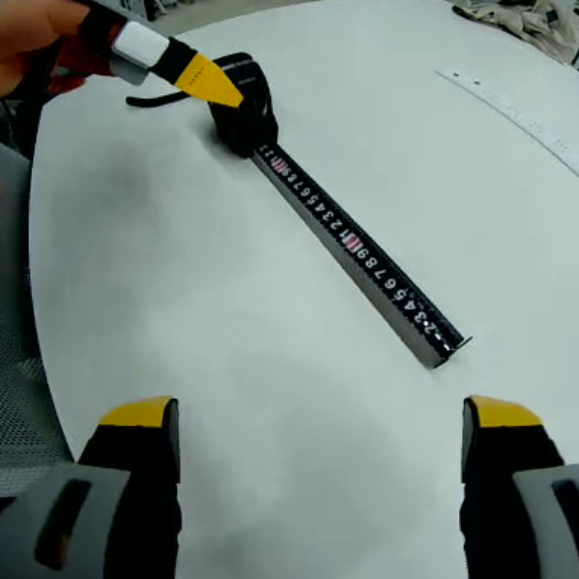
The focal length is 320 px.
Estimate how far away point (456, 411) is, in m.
0.18
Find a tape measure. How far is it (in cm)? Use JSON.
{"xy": [413, 316], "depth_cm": 19.7}
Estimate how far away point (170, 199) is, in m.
0.26
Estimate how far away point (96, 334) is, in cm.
19.3
